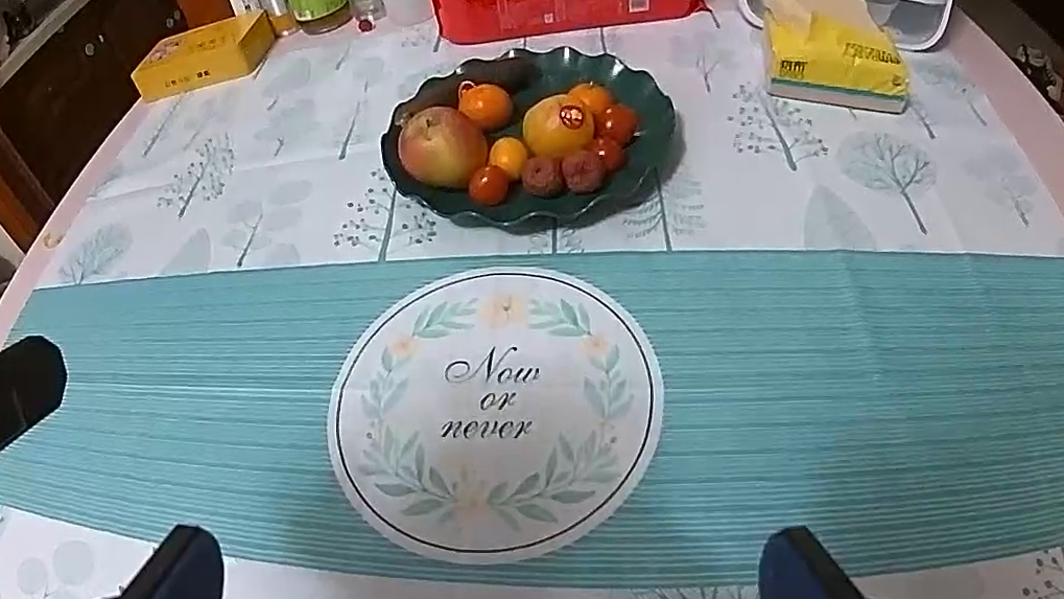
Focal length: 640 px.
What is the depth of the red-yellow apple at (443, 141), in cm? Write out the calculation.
Actual span ≈ 5.9 cm
Opposite edges: (414, 177), (463, 117)
Span in the image = √((463 - 414)² + (177 - 117)²) = 77 px
Distance = focal length × actual span / span in the image = 640 × 5.9 / 77 = 49.0 cm
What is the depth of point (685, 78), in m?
0.556
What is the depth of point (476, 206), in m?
0.476
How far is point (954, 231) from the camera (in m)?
0.401
